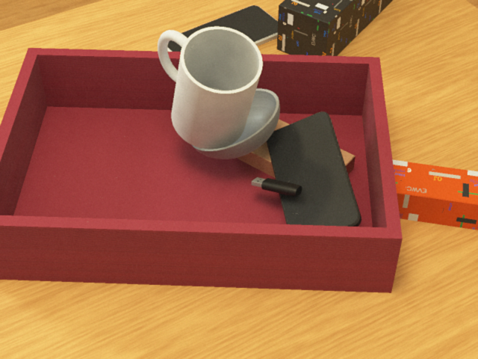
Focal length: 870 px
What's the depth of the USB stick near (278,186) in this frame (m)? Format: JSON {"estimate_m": 0.844}
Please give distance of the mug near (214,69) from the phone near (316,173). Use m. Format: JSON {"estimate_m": 0.148}
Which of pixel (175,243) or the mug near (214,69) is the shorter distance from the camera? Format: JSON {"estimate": "pixel (175,243)"}
